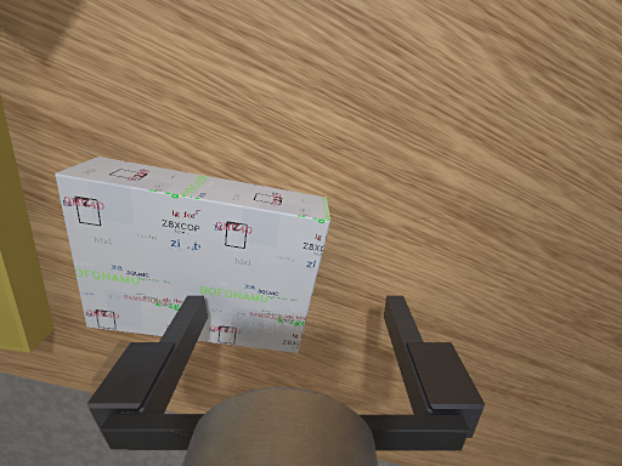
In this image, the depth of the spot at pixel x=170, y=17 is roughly 13.8 cm.
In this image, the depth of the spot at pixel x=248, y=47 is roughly 14.4 cm.
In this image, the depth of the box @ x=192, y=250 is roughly 15.6 cm.
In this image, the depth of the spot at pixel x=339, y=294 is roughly 21.5 cm.
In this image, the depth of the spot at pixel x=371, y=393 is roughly 26.8 cm.
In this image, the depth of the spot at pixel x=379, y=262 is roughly 20.3 cm.
